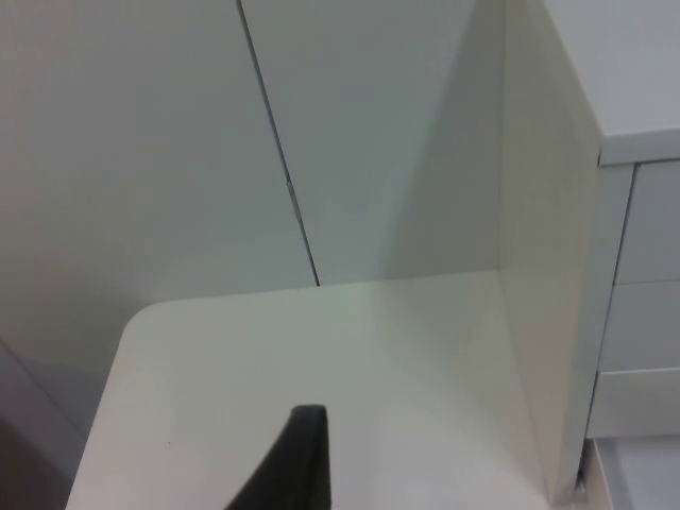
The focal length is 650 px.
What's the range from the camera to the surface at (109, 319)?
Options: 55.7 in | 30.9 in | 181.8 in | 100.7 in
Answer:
30.9 in
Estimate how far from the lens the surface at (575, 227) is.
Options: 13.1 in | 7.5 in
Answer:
13.1 in
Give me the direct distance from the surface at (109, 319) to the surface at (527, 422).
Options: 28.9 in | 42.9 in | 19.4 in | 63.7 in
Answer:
19.4 in
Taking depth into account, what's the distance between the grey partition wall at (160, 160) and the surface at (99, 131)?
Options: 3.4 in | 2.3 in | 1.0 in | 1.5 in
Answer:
2.3 in
